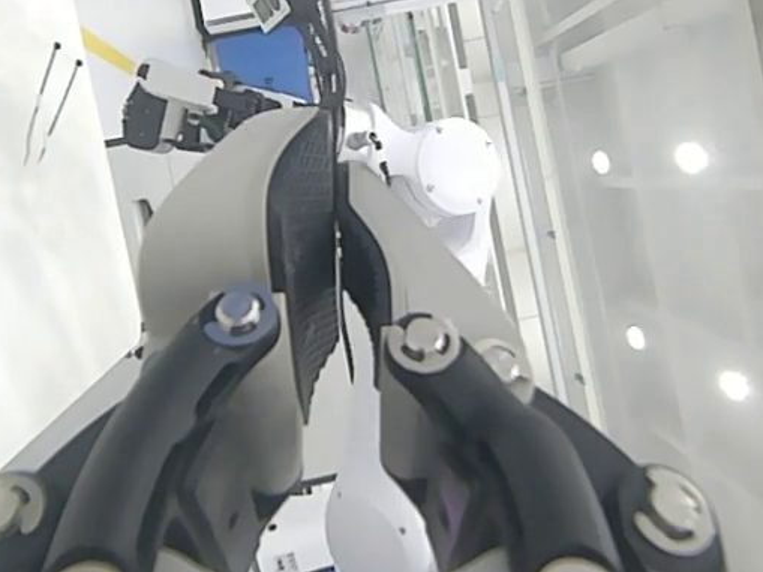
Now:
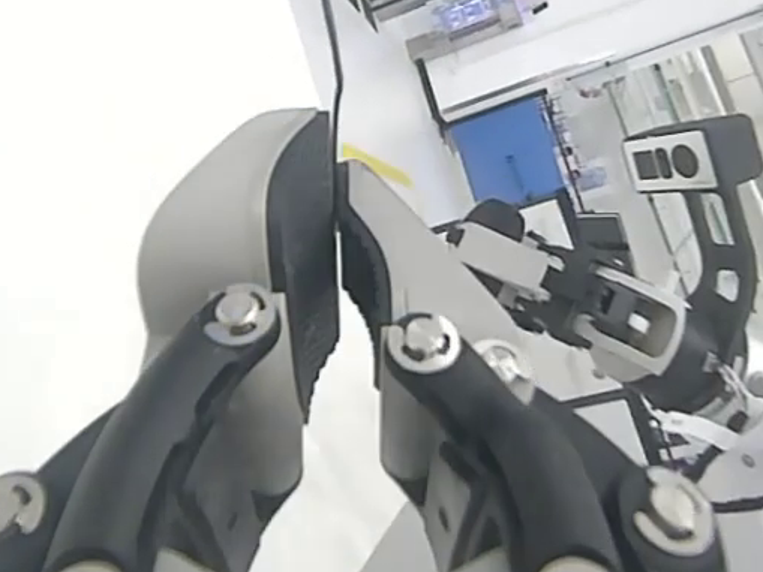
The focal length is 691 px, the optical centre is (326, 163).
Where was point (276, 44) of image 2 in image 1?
out of view
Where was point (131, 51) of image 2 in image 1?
out of view
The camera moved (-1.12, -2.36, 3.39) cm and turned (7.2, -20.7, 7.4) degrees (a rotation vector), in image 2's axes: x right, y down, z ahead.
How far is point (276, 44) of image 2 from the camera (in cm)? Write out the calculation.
Same point in image 1: out of view, so can't triangulate
Estimated depth ≈ 69.1 cm
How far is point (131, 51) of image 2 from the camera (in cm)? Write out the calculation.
Same point in image 1: out of view, so can't triangulate
Estimated depth ≈ 42.5 cm
